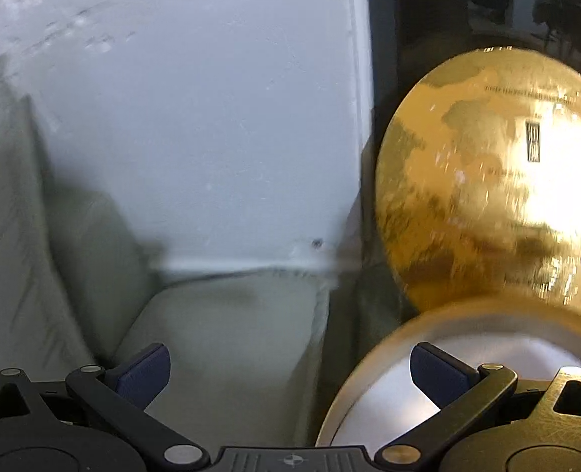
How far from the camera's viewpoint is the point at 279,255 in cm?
51.6

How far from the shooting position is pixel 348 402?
313 mm

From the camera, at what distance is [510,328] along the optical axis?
336mm

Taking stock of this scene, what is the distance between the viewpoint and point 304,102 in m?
0.362

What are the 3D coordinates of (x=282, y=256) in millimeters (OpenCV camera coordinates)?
(-11, 29, 517)

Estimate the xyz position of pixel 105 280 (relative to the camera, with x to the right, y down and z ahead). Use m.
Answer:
(-0.256, 0.059, 0.468)

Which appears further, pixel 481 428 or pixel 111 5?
pixel 111 5

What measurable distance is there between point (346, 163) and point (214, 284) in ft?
0.740

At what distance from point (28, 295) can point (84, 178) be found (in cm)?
20.9

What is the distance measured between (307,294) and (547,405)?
0.371m

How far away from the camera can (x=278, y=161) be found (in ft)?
1.357

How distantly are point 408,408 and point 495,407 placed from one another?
0.918ft

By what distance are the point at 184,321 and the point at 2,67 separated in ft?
1.203

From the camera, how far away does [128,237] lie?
0.523 metres

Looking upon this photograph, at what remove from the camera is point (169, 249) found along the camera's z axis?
54.1cm

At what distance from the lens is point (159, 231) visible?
20.39 inches

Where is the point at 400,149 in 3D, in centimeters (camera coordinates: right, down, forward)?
(11.6, -9.3, 37.8)

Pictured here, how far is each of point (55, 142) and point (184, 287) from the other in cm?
27.8

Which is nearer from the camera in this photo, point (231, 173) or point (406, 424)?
point (406, 424)

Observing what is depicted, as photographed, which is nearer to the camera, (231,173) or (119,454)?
(119,454)

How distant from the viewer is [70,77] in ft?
1.189

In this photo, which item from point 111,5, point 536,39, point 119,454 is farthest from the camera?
point 536,39

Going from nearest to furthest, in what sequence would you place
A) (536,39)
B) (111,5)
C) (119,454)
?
(119,454) → (111,5) → (536,39)
